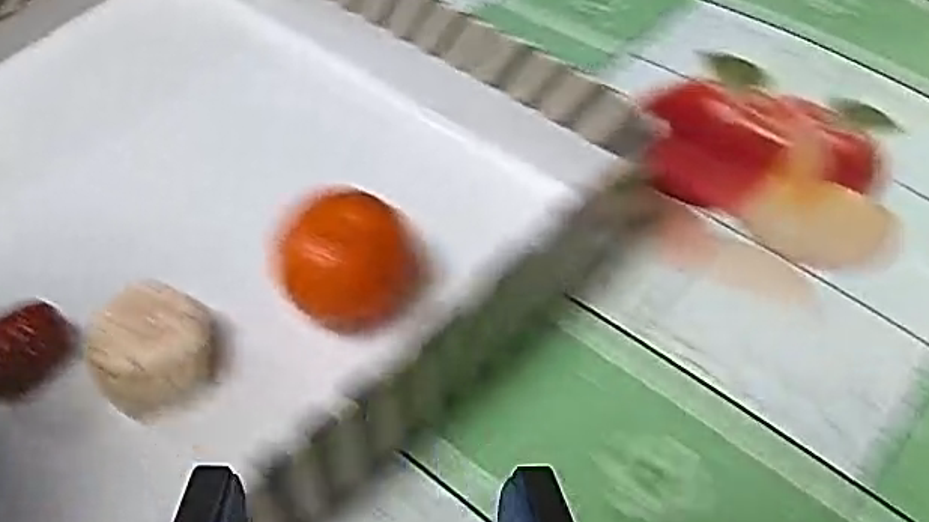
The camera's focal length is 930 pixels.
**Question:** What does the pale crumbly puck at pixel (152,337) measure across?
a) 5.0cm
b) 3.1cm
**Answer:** b)

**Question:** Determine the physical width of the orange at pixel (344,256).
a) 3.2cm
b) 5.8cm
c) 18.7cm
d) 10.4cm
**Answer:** a)

